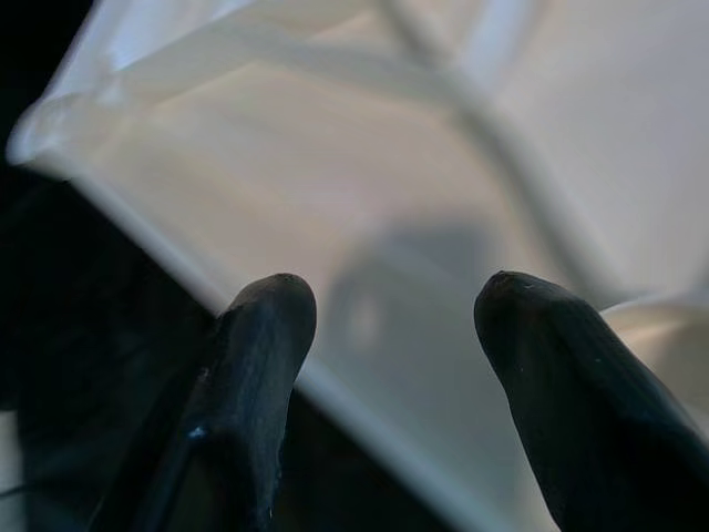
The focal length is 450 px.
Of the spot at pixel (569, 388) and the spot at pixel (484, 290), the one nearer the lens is the spot at pixel (569, 388).
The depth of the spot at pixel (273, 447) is three inches.
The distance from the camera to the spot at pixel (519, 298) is three inches.
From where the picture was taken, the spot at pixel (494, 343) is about four inches away.
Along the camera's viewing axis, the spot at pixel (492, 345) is four inches out.
